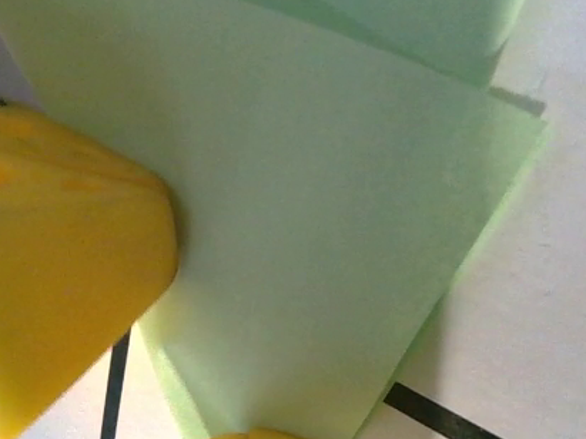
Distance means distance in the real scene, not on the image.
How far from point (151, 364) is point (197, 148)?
0.138 feet

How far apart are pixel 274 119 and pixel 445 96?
0.022 meters

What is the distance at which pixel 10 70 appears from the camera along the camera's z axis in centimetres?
10.3

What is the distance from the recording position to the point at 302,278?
3.15 inches

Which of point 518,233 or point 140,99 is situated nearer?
point 518,233

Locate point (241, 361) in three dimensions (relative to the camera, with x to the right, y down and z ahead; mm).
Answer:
(-8, 23, 89)

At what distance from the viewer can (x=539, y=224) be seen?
2.52 inches

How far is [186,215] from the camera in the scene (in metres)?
0.087

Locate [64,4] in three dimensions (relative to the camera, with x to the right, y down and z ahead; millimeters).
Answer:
(-38, -35, 92)

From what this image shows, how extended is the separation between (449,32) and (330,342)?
1.68 inches

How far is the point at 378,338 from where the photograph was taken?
3.01 inches

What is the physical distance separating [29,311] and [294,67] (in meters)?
0.045

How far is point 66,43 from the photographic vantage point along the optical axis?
9.3 centimetres

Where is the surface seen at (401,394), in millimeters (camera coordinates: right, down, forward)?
(15, 24, 76)

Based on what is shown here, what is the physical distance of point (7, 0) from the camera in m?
0.099

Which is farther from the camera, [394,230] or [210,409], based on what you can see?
[210,409]

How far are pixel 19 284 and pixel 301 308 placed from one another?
0.126 ft

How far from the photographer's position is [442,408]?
0.242 feet

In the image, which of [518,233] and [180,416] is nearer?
[518,233]

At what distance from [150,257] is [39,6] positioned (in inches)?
1.97

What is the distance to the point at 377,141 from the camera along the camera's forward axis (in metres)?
0.070
